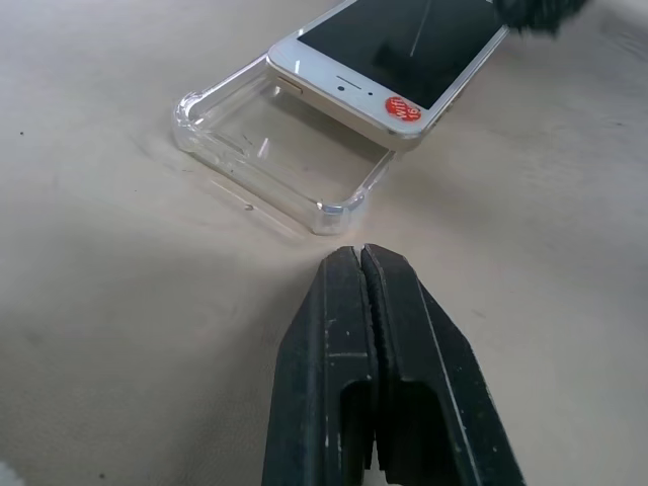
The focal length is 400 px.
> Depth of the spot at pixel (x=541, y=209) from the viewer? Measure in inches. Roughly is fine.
5 inches
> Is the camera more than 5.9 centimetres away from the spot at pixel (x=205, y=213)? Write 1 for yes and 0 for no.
1
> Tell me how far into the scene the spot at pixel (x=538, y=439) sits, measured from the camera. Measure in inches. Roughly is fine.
3 inches
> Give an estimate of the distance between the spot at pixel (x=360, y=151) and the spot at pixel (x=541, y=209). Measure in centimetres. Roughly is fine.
6 centimetres
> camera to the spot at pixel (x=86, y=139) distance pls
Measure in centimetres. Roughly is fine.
11 centimetres
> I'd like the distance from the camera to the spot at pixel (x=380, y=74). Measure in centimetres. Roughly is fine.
12 centimetres
